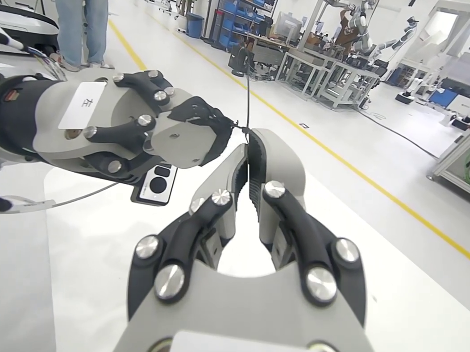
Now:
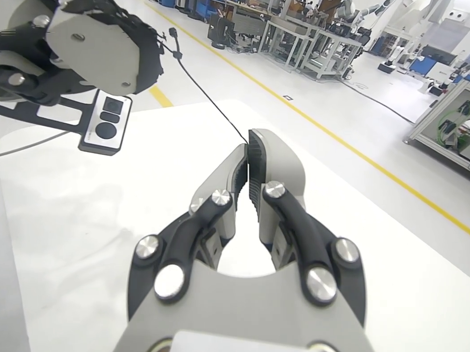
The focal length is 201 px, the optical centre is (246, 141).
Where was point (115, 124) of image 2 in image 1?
[166, 178]
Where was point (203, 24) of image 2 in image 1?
[225, 53]
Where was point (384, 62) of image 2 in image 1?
[401, 93]
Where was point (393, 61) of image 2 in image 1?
[411, 92]
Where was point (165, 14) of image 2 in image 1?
[191, 44]
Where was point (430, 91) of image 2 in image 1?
[453, 124]
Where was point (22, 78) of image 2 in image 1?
[119, 165]
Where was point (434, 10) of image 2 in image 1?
[453, 44]
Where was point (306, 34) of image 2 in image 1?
[323, 65]
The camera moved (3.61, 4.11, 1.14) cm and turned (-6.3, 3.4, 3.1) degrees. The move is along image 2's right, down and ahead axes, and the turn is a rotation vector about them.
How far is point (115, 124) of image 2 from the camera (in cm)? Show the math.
Same point in image 1: (166, 178)
Lens distortion: small
Corrected for the turn = (166, 178) rotated by (6.3, -3.4, -3.1) degrees = (155, 161)
Shift in x = 155 - 115 = 40 px
Pixels from centre = 155 - 246 = -91 px
Depth = (focal length × move right - pixels from centre × move ahead) / shift = (201 × 3.61 - (-91) × 1.14) / 40 = (725.61 - (-103.74)) / 40 = 829.35 / 40 = 20.7 cm
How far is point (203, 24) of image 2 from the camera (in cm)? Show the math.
Same point in image 1: (225, 53)
Lens distortion: small
Corrected for the turn = (225, 53) rotated by (6.3, -3.4, -3.1) degrees = (206, 26)
Shift in x = 206 - 203 = 3 px, too small to triangulate
Depth by eye ≈ 443.9 cm
